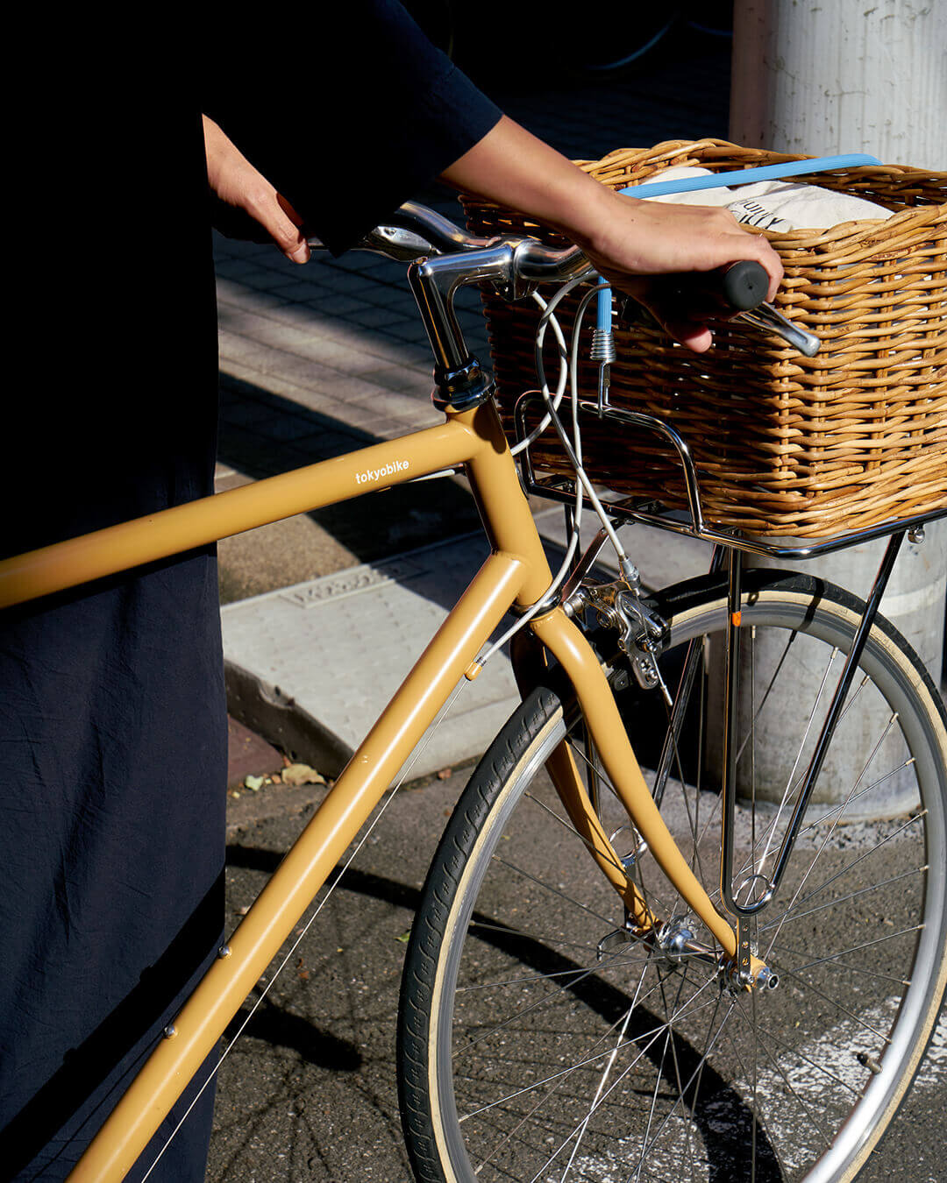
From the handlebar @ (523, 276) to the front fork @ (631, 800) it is 45cm.
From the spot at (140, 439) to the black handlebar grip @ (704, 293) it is 41cm.
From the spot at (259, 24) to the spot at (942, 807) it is 96cm.
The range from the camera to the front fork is 167cm.
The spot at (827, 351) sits 145cm from the camera.
